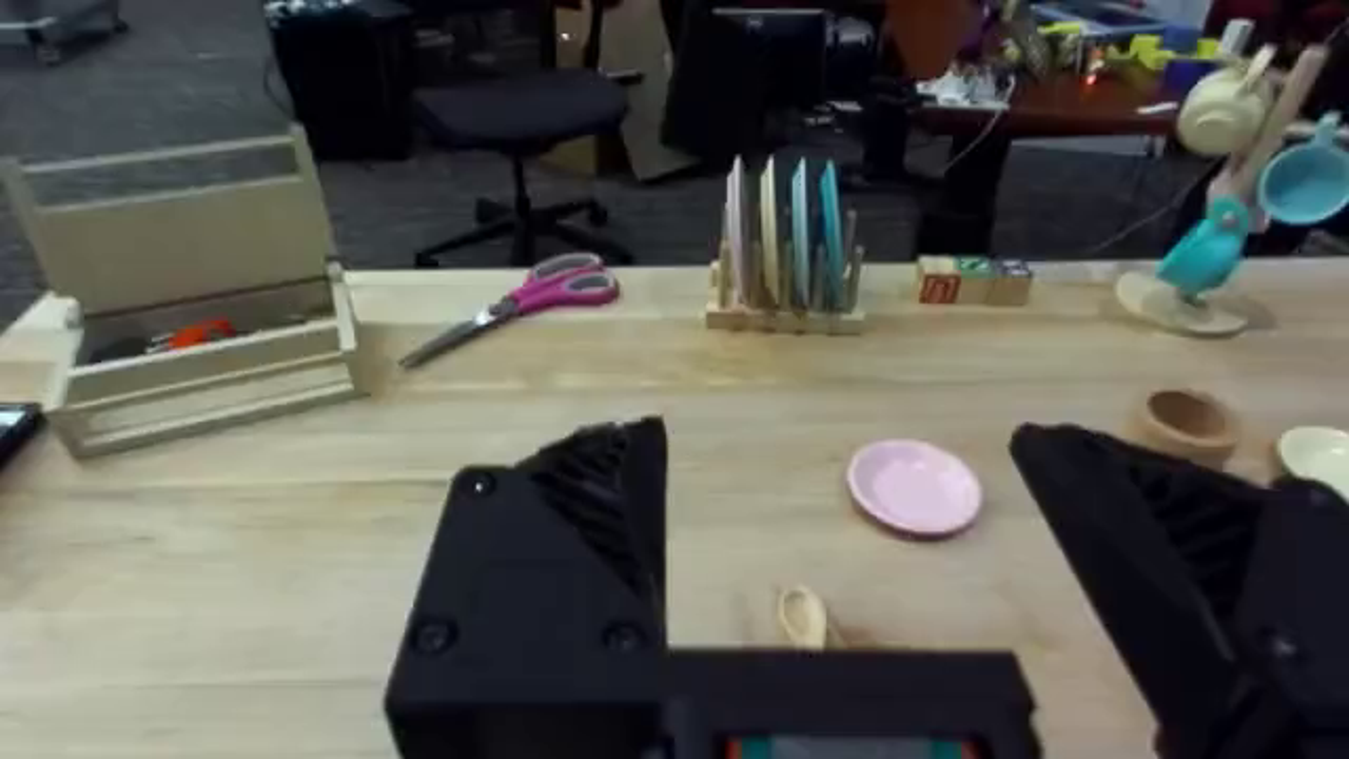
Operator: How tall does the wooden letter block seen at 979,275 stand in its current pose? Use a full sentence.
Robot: The wooden letter block seen at 979,275 stands 3 centimeters high.
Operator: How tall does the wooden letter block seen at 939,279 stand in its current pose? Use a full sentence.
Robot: In this pose, the height of the wooden letter block seen at 939,279 is 3 centimeters.
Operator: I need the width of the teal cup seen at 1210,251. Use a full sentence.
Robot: The width across the teal cup seen at 1210,251 works out to 4 centimeters.
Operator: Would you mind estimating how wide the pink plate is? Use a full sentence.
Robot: The breadth of the pink plate is about 8 centimeters.
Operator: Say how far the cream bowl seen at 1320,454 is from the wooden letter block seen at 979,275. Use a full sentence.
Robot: From the cream bowl seen at 1320,454 to the wooden letter block seen at 979,275 it is 26 centimeters.
